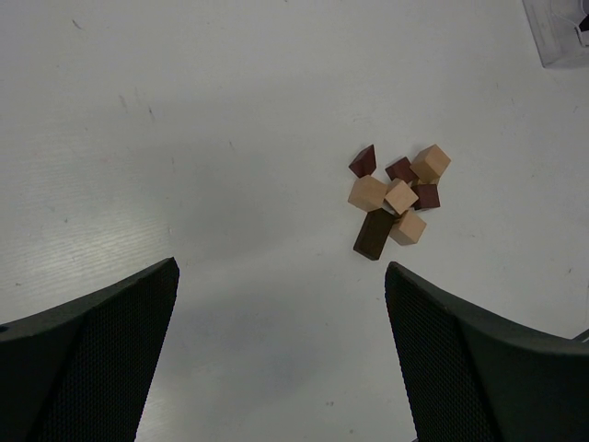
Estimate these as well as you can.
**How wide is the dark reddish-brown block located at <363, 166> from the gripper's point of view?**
About 33 millimeters.

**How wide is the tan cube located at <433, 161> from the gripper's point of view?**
About 42 millimeters.

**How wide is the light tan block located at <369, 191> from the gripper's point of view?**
About 38 millimeters.

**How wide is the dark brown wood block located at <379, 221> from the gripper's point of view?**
About 33 millimeters.

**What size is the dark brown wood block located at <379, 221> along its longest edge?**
About 60 millimeters.

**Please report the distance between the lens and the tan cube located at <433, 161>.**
About 427 millimeters.

